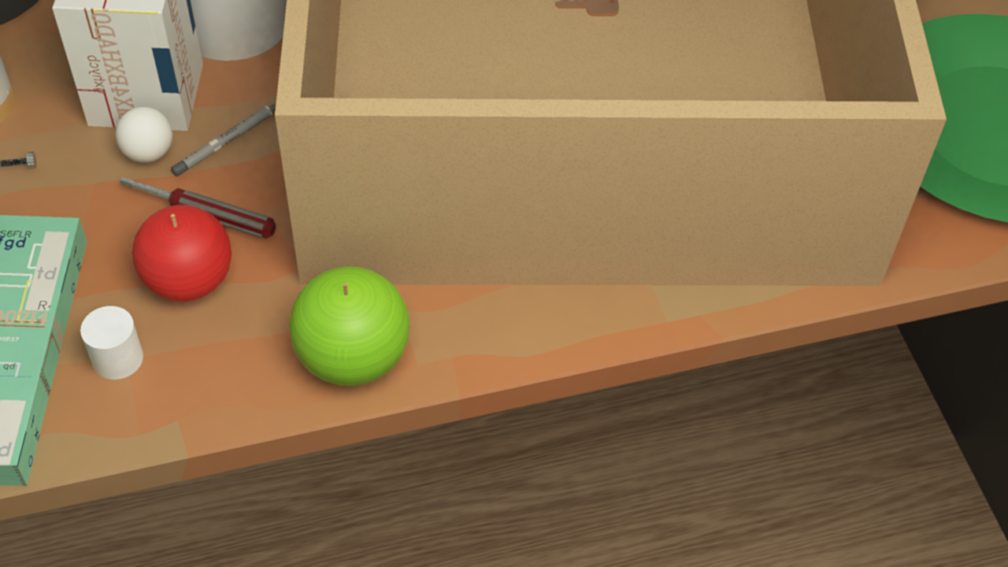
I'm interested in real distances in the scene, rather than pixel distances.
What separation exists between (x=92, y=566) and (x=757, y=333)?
3.647 feet

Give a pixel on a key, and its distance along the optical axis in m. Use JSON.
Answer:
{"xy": [592, 6], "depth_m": 1.162}

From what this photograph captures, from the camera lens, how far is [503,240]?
968mm

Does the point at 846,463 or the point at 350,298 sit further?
the point at 846,463

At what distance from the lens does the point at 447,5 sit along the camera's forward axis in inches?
45.82

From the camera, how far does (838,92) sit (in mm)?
1077

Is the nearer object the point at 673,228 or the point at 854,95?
the point at 673,228

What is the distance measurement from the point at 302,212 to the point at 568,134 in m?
0.183

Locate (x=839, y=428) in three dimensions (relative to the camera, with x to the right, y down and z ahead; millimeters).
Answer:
(447, 192, 1956)

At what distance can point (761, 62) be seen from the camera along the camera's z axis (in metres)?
1.135

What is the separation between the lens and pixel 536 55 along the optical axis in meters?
1.134

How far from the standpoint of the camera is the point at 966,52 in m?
1.140

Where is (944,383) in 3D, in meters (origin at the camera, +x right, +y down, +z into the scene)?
(0.584, 0.132, 1.947)

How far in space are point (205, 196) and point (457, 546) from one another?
2.982ft

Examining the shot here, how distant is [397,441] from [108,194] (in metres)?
0.932

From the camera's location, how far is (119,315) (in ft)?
3.091

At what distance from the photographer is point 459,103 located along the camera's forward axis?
87.6 centimetres

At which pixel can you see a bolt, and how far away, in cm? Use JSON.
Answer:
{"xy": [22, 161], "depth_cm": 105.3}

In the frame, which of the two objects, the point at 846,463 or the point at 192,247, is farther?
the point at 846,463
